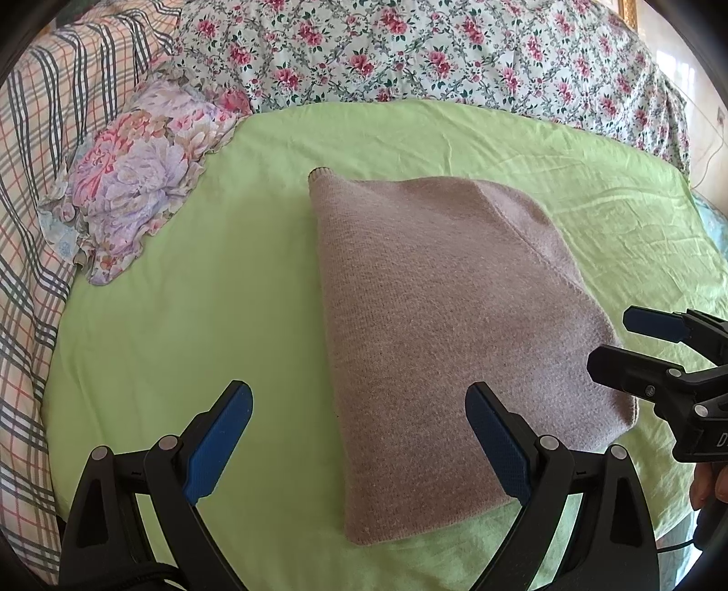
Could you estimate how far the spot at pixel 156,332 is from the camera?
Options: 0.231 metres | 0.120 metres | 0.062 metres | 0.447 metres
0.231 metres
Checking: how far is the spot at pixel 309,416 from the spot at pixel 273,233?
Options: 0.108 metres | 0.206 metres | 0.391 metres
0.206 metres
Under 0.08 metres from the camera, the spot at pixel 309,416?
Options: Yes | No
No
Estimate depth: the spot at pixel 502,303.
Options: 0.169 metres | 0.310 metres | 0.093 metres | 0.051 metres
0.169 metres
